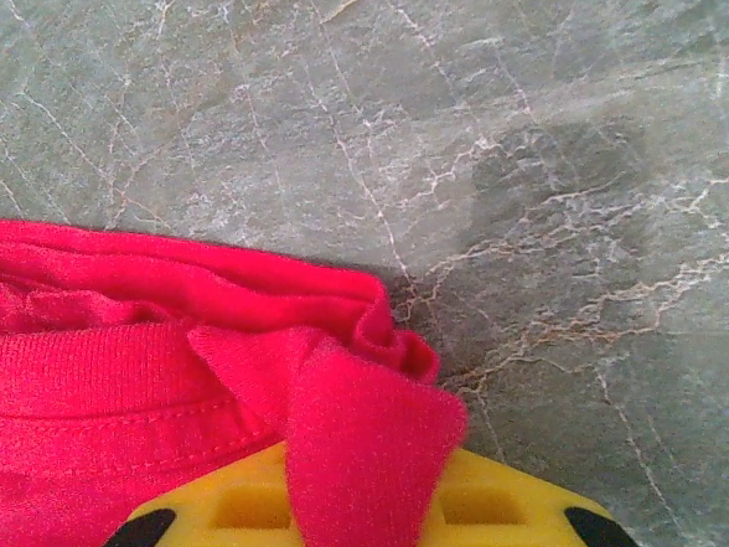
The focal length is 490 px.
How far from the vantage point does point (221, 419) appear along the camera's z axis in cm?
9.8

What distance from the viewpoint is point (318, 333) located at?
8.6cm

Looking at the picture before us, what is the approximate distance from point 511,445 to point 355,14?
0.276 ft

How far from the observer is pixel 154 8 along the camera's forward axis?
0.10 metres

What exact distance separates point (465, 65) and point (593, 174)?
0.092 ft

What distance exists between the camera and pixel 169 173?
10.6 cm

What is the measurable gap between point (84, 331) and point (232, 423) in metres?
0.04

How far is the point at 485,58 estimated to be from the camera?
0.08 metres

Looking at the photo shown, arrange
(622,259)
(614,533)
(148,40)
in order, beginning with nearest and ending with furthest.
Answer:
1. (614,533)
2. (622,259)
3. (148,40)

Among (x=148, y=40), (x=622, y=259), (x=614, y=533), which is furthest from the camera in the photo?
(x=148, y=40)

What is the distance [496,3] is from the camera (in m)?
0.08

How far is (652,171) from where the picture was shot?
0.07 metres

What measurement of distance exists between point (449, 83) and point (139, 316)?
0.256 feet

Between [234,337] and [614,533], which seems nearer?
[614,533]

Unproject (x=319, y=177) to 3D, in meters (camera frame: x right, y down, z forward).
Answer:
(-0.009, -0.019, 0.094)

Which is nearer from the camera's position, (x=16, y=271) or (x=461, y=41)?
(x=461, y=41)

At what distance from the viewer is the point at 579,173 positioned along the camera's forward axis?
0.259 ft

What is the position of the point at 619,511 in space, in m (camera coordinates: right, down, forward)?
(0.045, 0.042, 0.085)

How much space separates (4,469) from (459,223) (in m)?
0.12

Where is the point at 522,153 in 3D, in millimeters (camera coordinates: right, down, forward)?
(27, -20, 81)

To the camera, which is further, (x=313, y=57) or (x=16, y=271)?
(x=16, y=271)

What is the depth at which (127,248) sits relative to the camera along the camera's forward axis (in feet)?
0.36
